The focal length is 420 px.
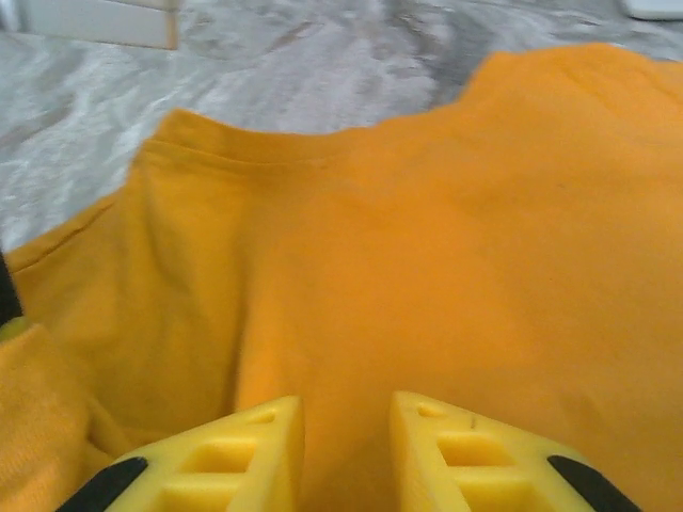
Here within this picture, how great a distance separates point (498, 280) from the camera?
166 millimetres

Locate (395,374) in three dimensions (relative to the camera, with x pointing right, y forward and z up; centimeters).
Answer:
(1.8, 14.6, -4.2)

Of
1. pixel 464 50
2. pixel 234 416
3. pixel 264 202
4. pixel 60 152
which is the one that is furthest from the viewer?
pixel 464 50

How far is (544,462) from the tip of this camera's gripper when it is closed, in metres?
0.043

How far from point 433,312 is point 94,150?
19.3 cm

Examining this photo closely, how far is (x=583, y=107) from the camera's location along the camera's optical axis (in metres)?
0.210

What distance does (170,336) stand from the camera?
0.513ft

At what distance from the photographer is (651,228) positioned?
0.564 ft

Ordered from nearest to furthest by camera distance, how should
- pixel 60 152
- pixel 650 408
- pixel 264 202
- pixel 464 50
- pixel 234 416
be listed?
1. pixel 234 416
2. pixel 650 408
3. pixel 264 202
4. pixel 60 152
5. pixel 464 50

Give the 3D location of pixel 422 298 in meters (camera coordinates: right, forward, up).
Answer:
(0.031, 0.163, -0.016)

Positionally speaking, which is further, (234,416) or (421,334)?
(421,334)

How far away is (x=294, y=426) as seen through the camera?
0.081 meters

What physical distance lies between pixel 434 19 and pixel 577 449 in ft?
0.889

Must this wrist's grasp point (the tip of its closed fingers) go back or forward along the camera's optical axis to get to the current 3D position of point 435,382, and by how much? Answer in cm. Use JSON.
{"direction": "forward", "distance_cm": 5.1}

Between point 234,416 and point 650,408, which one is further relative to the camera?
point 650,408

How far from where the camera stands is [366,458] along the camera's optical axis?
5.14 inches

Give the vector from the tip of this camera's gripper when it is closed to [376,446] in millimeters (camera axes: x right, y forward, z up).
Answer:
(10, 39, -25)

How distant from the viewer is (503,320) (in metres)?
0.157

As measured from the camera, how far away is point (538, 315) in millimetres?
157

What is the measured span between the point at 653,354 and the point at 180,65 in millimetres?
286

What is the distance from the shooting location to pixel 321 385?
0.471 feet

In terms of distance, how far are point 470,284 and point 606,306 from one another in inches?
2.01

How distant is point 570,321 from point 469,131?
0.107 metres

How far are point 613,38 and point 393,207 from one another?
8.14 inches

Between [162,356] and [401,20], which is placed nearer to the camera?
[162,356]

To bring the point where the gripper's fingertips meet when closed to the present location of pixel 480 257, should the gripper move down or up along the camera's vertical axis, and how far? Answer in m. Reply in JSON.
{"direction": "up", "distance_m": 0.035}

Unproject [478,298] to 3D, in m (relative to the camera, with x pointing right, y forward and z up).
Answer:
(0.053, 0.163, -0.016)
